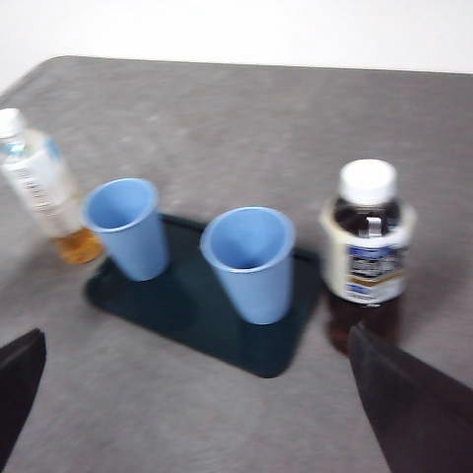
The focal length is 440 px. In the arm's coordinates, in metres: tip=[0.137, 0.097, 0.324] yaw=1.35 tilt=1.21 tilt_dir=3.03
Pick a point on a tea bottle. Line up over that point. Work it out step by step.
Tea bottle: pixel (366, 251)
Where the gripper would land: below the picture
Error right in the picture ≈ 0.085 m
Error up in the picture ≈ 0.152 m
Picture right, in the arm's axes = (cos(yaw), sin(yaw)) = (cos(1.35), sin(1.35)) = (0.219, 0.976)
Picture up, in the arm's axes = (-sin(yaw), cos(yaw)) = (-0.976, 0.219)
Move = error right × picture right + error up × picture up = 0.085 × (0.219, 0.976) + 0.152 × (-0.976, 0.219) = (-0.130, 0.116) m
Goal = tip + move = (0.137, 0.097) + (-0.130, 0.116) = (0.007, 0.213) m
Distance to move = √((-0.130)² + 0.116²) = 0.174 m
Lined up to begin with (within 0.02 m)? 0.174 ≥ 0.02, so no
